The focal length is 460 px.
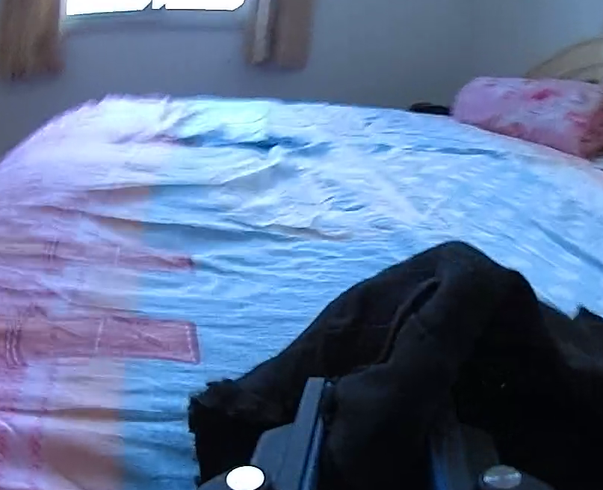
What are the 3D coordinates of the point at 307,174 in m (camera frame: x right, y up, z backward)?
(0.008, 0.106, -0.687)

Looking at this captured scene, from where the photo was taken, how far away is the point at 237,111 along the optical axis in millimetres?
1191

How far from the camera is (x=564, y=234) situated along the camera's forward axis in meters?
0.561

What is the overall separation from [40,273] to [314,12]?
2193 mm

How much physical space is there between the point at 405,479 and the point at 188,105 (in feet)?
4.298

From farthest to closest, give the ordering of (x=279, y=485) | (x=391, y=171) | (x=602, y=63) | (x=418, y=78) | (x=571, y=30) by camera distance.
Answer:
(x=418, y=78)
(x=571, y=30)
(x=602, y=63)
(x=391, y=171)
(x=279, y=485)

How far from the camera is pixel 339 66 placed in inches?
91.32

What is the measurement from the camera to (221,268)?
403 mm

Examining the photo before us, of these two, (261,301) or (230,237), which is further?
(230,237)

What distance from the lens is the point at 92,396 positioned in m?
0.238

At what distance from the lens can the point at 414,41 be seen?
2.363 m

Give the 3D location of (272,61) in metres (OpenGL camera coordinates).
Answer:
(-0.164, 0.891, -2.109)

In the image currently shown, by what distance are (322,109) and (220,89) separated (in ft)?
3.145

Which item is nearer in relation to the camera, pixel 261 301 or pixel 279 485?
pixel 279 485

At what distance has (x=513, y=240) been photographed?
1.757ft

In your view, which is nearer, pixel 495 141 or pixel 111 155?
pixel 111 155

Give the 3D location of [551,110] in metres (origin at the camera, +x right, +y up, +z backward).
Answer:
(0.802, 0.460, -1.295)

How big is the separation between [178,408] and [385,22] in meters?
2.479

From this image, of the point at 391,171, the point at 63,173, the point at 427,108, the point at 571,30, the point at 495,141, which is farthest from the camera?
the point at 427,108

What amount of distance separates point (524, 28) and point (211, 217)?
2.130 metres

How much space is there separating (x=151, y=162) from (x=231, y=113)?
587mm

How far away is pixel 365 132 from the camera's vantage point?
1122 mm

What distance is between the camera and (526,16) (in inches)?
74.42
